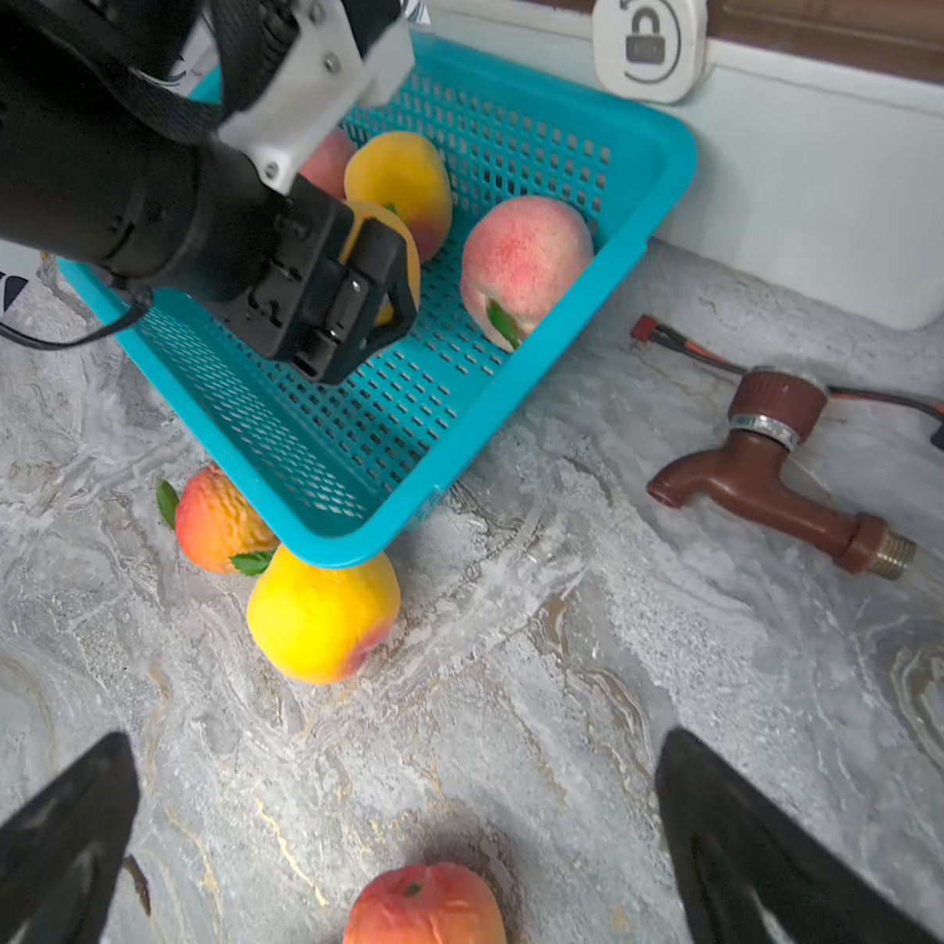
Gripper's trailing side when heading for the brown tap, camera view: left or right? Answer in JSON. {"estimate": "left"}
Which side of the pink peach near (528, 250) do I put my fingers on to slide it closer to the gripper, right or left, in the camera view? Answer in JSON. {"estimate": "right"}
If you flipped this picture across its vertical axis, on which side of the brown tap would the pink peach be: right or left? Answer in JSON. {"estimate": "right"}
